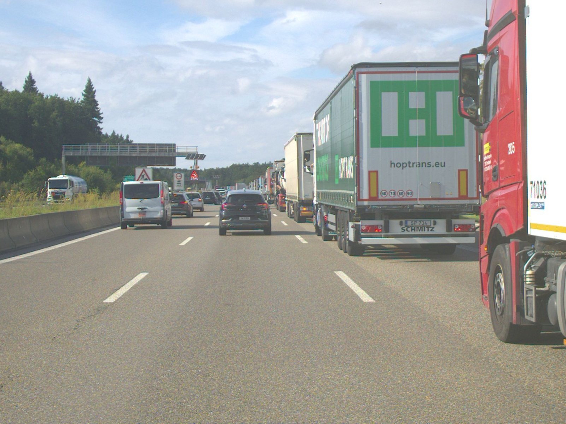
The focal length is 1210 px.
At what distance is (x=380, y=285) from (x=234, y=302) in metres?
3.50

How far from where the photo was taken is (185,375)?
10.0 meters

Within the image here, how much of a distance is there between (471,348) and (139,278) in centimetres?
1010

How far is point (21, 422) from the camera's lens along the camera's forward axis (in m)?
7.90

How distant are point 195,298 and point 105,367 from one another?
672cm

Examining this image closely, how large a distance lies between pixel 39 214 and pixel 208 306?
80.8 ft

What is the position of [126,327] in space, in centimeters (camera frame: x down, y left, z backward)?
(128, 175, -1352)

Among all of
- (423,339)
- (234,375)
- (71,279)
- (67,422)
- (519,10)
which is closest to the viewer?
(67,422)

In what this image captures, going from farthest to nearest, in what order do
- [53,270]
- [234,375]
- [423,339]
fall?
[53,270] > [423,339] > [234,375]

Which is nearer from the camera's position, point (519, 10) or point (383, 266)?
point (519, 10)

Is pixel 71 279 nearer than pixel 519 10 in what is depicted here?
No

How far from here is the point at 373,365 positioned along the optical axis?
35.0ft

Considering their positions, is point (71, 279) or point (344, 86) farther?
point (344, 86)

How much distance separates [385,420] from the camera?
26.7ft

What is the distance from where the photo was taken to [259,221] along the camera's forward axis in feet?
132

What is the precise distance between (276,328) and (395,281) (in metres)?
6.69

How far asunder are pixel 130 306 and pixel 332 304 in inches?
106

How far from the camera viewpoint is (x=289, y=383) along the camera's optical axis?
9702 millimetres

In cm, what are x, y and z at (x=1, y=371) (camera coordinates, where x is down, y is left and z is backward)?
(135, 240, -1028)

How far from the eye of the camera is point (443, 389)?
30.5ft

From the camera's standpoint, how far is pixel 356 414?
328 inches

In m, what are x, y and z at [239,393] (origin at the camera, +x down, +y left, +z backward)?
(1.36, 0.33, -9.14)

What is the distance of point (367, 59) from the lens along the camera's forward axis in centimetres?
2420
